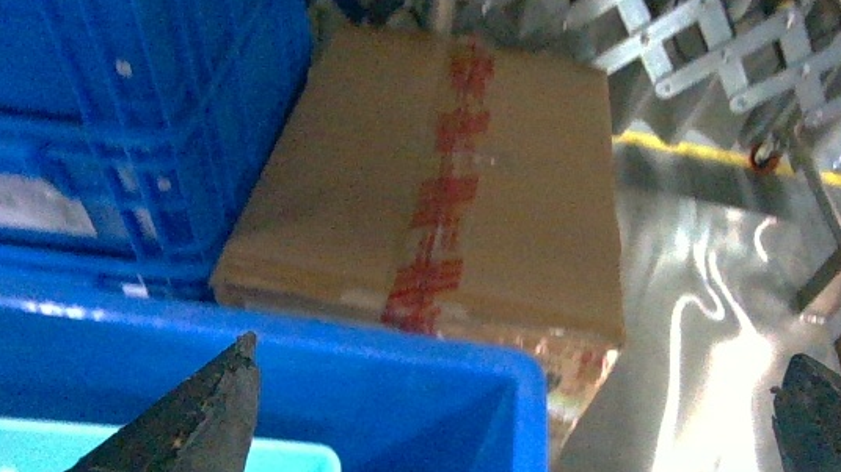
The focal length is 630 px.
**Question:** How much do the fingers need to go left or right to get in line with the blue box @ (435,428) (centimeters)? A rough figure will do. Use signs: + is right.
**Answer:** -3

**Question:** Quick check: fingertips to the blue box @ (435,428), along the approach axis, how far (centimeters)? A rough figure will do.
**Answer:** 19

